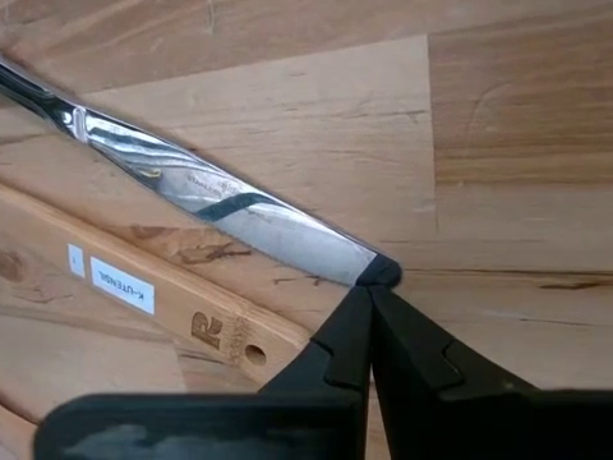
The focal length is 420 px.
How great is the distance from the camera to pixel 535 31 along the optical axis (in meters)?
0.074

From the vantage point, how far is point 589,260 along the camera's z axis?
3.25 inches

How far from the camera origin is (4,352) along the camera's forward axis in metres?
0.228

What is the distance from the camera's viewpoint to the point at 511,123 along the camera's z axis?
0.265ft

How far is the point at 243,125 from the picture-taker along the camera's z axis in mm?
111

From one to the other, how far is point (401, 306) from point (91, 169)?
0.114 m

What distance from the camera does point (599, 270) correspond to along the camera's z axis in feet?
0.270

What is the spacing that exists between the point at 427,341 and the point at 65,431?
54 millimetres

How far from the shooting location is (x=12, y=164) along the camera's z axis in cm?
16.4

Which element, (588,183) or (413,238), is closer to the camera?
(588,183)

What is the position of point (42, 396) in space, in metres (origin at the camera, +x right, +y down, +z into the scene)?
(-0.139, 0.088, 0.227)

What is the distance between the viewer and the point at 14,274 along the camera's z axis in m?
0.193

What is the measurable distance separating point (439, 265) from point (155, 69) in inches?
3.69

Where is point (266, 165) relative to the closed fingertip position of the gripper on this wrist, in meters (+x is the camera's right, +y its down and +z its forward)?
(-0.029, -0.036, 0.004)

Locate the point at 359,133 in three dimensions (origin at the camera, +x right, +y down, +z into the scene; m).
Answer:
(0.013, -0.023, 0.097)

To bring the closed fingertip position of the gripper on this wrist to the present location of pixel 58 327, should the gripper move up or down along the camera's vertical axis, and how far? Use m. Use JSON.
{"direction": "down", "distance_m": 0.025}

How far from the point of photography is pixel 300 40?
9.5 centimetres

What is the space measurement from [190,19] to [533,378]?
0.124 m

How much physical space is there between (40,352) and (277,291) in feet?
0.501

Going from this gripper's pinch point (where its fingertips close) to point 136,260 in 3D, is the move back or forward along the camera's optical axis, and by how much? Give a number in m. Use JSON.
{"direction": "forward", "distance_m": 0.032}

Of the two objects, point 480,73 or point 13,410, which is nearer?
point 480,73

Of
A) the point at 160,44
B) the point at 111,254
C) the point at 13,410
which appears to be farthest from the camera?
the point at 13,410

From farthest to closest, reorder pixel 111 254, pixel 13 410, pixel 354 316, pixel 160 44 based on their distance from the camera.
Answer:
1. pixel 13 410
2. pixel 111 254
3. pixel 160 44
4. pixel 354 316

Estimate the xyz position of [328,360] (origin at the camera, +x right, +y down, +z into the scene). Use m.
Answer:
(0.004, 0.021, 0.065)

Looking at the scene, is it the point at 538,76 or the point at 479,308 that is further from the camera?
the point at 479,308

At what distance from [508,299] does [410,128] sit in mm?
46

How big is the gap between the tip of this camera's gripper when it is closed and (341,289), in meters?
0.010
